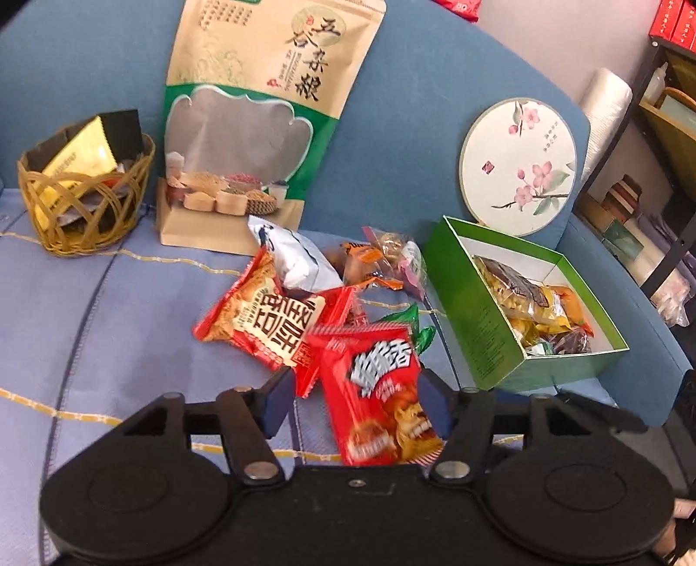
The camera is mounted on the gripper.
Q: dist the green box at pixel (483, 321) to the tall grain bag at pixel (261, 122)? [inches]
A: 10.8 in.
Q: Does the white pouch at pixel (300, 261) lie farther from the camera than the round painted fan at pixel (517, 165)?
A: No.
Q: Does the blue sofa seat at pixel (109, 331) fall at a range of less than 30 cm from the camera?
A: Yes.
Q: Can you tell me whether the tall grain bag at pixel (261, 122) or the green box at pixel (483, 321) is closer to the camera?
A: The tall grain bag.
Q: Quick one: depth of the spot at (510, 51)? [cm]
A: 31.6 cm.
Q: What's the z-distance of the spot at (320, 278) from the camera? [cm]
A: 26.4 cm.
